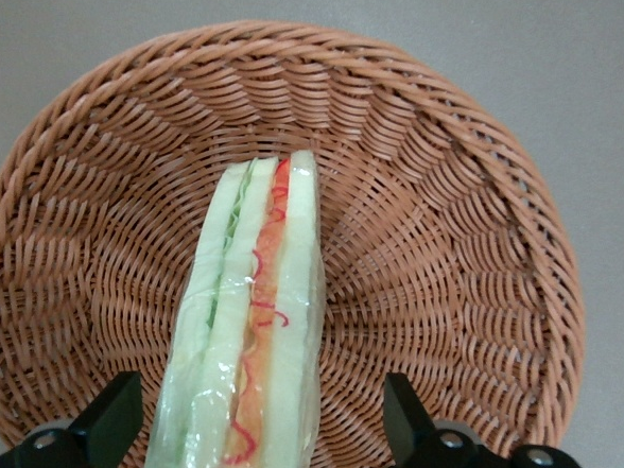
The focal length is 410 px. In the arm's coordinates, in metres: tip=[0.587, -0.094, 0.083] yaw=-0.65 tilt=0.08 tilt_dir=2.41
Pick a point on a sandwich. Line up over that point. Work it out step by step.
Sandwich: at (250, 336)
Spot straight below the gripper: (266, 378)
Gap right in the image ≈ -0.003 m
Gap up in the image ≈ 0.023 m
Image right, in the arm's axes = (cos(yaw), sin(yaw)) = (cos(-0.65), sin(-0.65)) = (0.796, -0.605)
Image up, in the arm's axes = (-sin(yaw), cos(yaw)) = (0.605, 0.796)
Move = gap right * image right + gap up * image up = -0.003 * (0.796, -0.605) + 0.023 * (0.605, 0.796) = (0.012, 0.020) m
Goal = tip + move = (0.587, -0.094) + (0.012, 0.020) = (0.599, -0.074) m
Distance to move = sqrt(0.012^2 + 0.020^2) = 0.023 m
Lined up before the move (within 0.02 m)? 0.023 >= 0.02, so no
